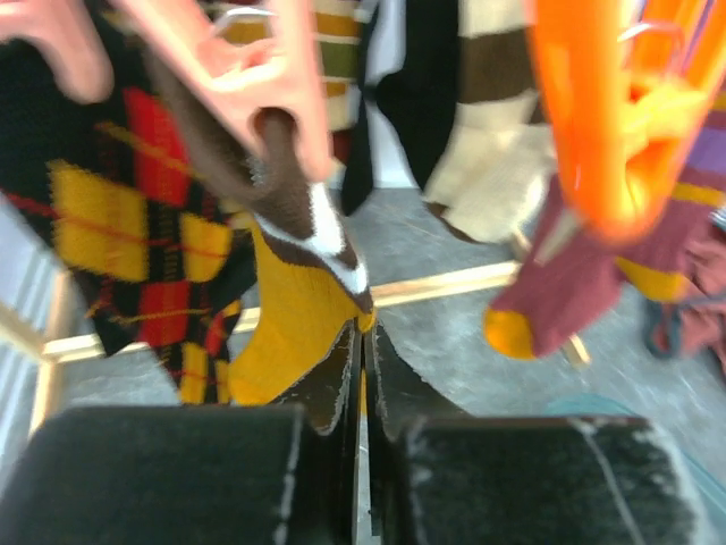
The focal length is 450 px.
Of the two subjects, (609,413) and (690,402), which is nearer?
(609,413)

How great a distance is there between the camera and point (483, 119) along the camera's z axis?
37.6cm

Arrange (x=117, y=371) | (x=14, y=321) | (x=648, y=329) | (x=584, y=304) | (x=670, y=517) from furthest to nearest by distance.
(x=648, y=329)
(x=117, y=371)
(x=14, y=321)
(x=584, y=304)
(x=670, y=517)

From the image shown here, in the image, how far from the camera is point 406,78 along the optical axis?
1.281 ft

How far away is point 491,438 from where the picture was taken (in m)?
0.032

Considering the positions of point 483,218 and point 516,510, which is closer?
point 516,510

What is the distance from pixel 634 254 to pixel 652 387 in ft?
1.155

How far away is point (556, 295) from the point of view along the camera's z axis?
1.156 feet

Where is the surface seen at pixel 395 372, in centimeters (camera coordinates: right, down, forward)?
(0.6, 2.1, 9.7)

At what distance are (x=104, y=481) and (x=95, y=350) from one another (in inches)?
21.10

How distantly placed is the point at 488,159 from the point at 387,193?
29.4cm

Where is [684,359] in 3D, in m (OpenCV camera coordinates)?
(0.411, 0.111, 0.573)

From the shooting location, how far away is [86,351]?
479 mm

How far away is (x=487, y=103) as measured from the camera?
14.41 inches

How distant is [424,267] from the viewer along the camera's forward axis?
2.011 ft

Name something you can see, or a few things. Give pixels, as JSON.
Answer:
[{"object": "pink clip", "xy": [284, 80]}, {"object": "hanging mustard sock", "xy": [289, 329]}]

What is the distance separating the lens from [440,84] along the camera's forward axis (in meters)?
0.375

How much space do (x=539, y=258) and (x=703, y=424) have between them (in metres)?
0.369
